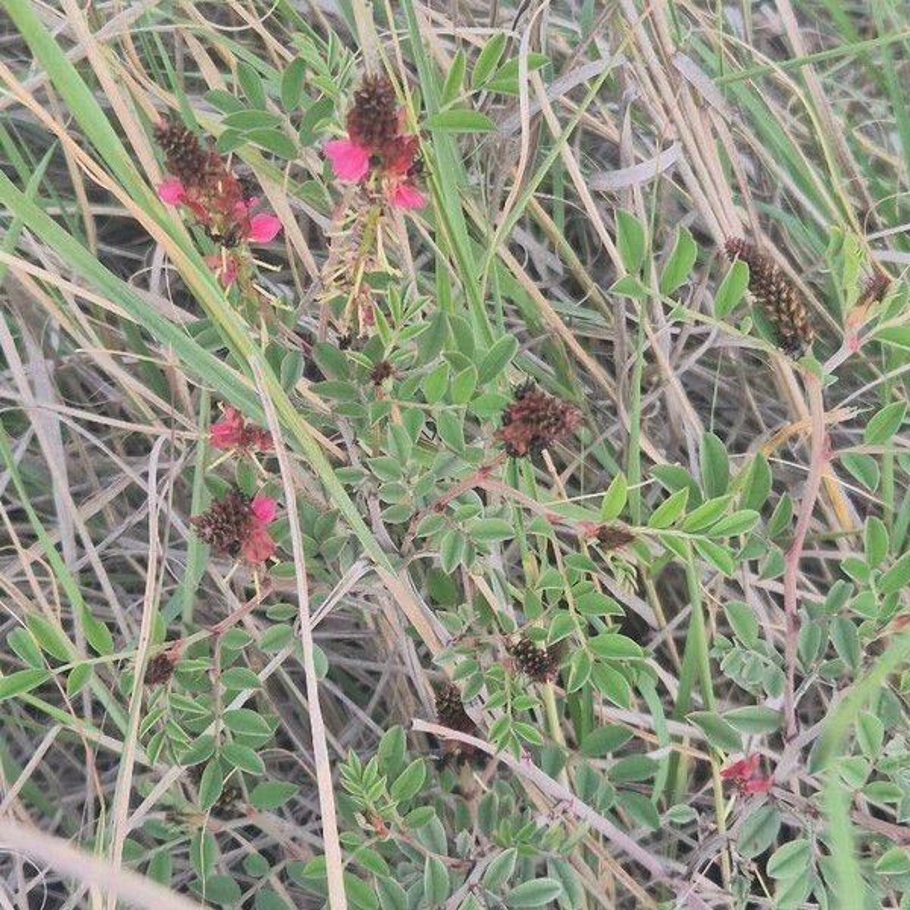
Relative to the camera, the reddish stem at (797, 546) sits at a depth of 0.362 m.
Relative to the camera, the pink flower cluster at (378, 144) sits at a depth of 0.326 m.
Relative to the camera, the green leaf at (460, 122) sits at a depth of 0.358 m.
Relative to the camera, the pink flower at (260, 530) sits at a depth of 0.371 m.
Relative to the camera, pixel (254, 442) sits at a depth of 0.381 m.
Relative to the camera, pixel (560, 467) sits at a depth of 0.484 m.
